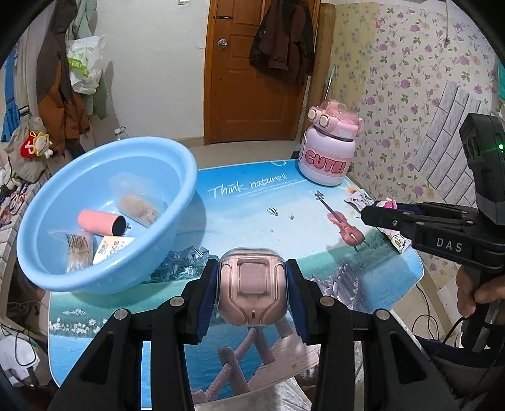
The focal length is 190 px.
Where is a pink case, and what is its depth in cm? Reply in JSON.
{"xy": [251, 286], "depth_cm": 9.6}
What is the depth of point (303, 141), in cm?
35.0
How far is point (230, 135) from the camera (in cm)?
160.5
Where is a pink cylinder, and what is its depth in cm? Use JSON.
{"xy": [100, 223], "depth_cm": 20.6}
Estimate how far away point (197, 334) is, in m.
0.061
